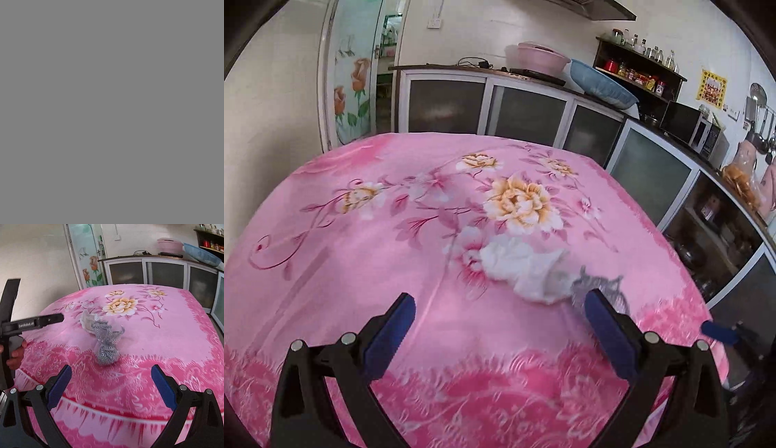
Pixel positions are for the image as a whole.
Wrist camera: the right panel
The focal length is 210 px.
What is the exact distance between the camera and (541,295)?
0.21m

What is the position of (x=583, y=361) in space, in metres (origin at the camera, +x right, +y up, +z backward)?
(0.080, -0.122, -0.166)

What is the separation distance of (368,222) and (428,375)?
0.19 m

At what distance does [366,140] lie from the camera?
401 mm

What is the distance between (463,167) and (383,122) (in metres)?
2.40

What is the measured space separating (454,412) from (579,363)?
12.1 cm

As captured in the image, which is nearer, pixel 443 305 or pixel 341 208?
pixel 443 305

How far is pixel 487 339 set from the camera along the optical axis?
17.2cm

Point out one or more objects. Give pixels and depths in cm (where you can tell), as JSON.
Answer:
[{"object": "crumpled white tissue", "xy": [521, 266]}, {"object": "pink flowered cloth", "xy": [362, 262], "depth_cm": 19.4}]

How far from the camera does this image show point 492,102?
92.0 cm

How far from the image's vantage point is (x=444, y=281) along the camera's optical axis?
0.21 meters

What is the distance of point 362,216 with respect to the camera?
0.23 metres

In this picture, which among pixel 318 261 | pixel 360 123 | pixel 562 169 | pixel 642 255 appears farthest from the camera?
pixel 360 123

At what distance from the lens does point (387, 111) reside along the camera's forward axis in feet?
6.63

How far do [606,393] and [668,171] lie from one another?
1224 millimetres

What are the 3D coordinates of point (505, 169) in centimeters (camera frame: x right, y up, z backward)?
(1.1, 12.9, -40.9)

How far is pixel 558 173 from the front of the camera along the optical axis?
457 millimetres

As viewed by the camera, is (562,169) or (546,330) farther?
(562,169)
